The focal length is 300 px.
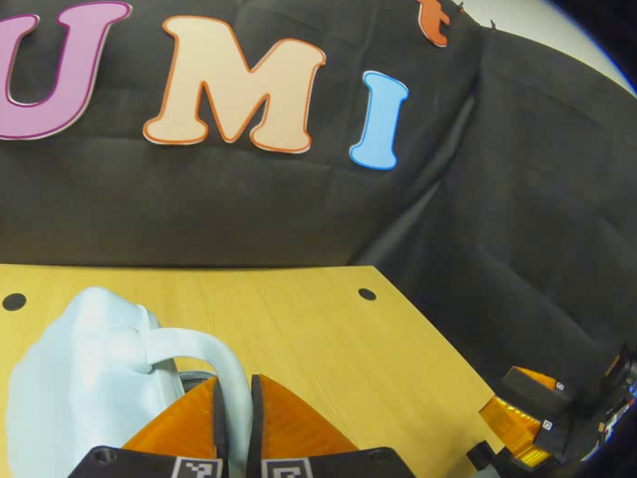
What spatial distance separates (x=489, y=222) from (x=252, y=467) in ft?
3.35

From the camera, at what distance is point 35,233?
0.38 meters

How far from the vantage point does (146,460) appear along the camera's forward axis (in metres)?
0.05

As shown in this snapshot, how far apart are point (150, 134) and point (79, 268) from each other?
0.37 m

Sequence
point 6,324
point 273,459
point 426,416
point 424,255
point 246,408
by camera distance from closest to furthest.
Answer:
point 273,459
point 246,408
point 6,324
point 426,416
point 424,255

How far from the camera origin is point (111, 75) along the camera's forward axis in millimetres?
315

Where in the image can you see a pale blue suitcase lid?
[75,399]

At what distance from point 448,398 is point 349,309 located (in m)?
0.34

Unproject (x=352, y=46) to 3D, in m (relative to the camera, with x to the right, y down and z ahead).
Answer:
(0.113, -0.494, 0.536)

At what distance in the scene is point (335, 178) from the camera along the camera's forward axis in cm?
70.7

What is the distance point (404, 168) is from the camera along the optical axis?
825mm

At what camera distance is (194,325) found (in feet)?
1.57

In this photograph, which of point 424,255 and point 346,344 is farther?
point 424,255

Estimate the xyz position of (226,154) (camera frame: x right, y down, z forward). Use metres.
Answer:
(-0.169, -0.187, 0.526)

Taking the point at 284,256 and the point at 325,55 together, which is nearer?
the point at 325,55

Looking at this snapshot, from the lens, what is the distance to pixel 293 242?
0.75 m

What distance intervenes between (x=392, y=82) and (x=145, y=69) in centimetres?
57.2

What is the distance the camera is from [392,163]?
78.7 cm
